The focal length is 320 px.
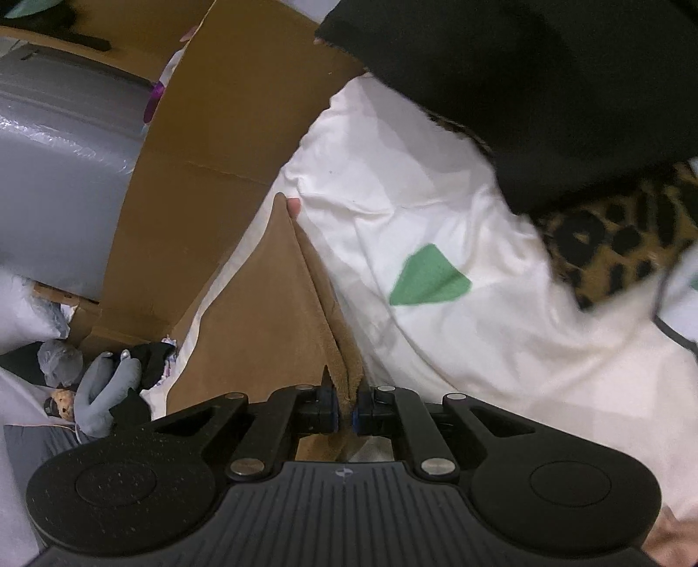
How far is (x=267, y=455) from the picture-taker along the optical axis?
0.060 meters

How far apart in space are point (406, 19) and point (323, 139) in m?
0.215

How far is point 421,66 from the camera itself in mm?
120

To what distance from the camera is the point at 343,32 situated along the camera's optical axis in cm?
15.2

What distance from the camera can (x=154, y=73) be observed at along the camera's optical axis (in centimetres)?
49.6

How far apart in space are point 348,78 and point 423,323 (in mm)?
312

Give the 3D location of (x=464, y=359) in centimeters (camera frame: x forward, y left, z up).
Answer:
(16.0, -6.3, -3.3)

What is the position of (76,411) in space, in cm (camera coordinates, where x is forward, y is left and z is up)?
(60.4, 71.9, -30.8)

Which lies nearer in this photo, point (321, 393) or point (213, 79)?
point (321, 393)

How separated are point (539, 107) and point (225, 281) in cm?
45.9

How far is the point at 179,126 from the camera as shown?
31.7cm

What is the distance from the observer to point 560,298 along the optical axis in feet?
0.418

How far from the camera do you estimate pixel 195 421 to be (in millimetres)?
75

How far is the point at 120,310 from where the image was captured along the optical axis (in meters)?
0.658

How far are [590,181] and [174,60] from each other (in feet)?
1.577

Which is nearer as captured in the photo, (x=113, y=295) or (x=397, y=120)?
(x=397, y=120)

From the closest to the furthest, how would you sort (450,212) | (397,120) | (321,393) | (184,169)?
(321,393), (450,212), (397,120), (184,169)

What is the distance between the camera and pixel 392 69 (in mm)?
129

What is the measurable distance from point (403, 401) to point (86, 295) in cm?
88.2

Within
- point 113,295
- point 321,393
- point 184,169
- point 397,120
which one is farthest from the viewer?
point 113,295

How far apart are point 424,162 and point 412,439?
0.202 meters

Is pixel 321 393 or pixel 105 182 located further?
pixel 105 182

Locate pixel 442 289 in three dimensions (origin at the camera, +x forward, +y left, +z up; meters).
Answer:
(0.183, -0.056, 0.004)
